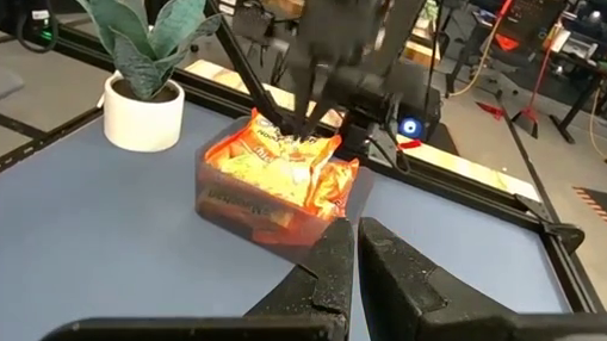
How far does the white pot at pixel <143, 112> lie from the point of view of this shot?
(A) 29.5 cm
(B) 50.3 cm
(B) 50.3 cm
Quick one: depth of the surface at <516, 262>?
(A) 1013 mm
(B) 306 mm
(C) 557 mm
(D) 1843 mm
(C) 557 mm
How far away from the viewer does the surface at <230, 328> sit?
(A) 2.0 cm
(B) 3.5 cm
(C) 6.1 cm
(B) 3.5 cm
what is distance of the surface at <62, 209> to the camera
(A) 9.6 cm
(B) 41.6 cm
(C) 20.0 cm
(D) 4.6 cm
(B) 41.6 cm
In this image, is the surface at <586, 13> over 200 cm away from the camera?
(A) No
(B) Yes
(B) Yes
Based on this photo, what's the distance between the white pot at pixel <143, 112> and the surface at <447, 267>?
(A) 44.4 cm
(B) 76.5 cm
(A) 44.4 cm
